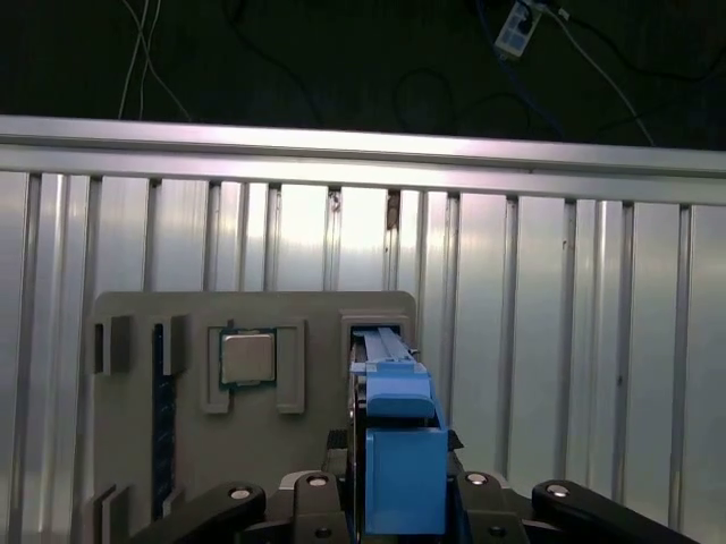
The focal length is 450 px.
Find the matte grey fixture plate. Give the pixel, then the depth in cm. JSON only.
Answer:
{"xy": [307, 317], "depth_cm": 29.0}

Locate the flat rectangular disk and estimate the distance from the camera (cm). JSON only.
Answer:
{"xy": [391, 387], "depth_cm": 12.5}

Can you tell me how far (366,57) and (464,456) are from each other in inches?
42.63

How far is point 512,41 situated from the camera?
1149mm

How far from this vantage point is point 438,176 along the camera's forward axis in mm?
304

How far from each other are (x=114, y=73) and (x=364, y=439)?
1.325 metres

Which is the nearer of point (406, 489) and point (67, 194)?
point (406, 489)

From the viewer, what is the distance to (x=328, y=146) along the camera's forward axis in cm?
30.1

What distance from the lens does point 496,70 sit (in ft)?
3.772

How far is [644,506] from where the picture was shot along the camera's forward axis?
301 mm

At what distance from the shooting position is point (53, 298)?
11.72 inches

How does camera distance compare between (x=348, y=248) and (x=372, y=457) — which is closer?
(x=372, y=457)

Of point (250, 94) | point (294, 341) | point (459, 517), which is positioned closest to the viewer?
point (459, 517)

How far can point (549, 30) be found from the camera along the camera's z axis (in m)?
1.155

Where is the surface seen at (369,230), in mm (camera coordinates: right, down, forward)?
(6, -31, 303)

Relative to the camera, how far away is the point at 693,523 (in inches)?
11.85

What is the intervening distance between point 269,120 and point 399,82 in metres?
0.346

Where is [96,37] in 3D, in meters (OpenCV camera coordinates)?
(-0.676, -0.614, 1.142)

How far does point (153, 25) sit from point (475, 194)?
3.896 ft
